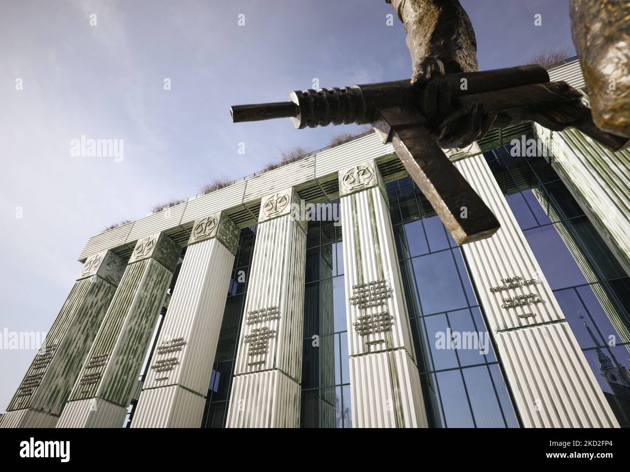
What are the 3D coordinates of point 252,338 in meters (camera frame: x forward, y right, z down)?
(9.87, -1.83, 3.01)

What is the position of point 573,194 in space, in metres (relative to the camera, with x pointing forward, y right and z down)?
(9.90, 7.60, -1.21)

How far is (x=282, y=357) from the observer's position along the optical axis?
30.6 feet

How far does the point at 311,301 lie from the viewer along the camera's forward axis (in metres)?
13.0

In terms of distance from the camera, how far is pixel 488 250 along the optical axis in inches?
333

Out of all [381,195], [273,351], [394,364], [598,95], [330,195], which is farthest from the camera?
[330,195]

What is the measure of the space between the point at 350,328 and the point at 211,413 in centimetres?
680

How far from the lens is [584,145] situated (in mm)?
8793

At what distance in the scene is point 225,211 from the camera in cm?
1455

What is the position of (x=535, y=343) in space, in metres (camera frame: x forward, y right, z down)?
(6.93, 4.54, 2.21)

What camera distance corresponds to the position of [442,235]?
39.1 ft

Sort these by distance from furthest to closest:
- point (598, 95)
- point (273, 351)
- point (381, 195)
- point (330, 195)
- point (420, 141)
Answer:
1. point (330, 195)
2. point (381, 195)
3. point (273, 351)
4. point (420, 141)
5. point (598, 95)

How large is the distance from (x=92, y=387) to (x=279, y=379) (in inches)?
268

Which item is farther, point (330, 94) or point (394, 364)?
point (394, 364)

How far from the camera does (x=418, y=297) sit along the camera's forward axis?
11.0 metres

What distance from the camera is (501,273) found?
803 cm

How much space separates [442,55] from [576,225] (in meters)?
11.3

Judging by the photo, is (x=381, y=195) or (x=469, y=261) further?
(x=381, y=195)

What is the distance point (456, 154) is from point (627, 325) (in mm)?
6137

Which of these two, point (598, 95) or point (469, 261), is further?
point (469, 261)

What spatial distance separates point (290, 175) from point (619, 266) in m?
10.9

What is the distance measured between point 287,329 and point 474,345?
5248 mm

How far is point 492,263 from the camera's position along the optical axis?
8.26 m
